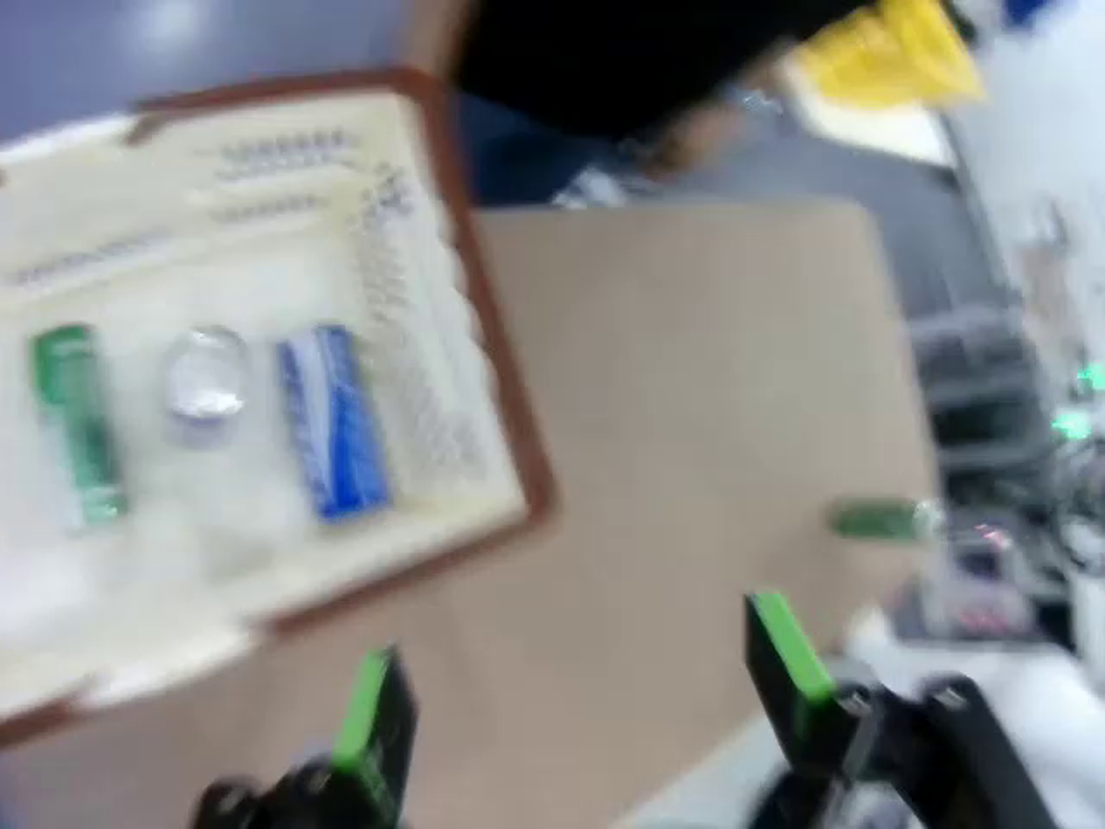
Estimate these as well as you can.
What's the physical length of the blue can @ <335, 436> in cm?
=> about 12.7 centimeters
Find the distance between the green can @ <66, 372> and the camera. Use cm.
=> about 30.7 centimeters
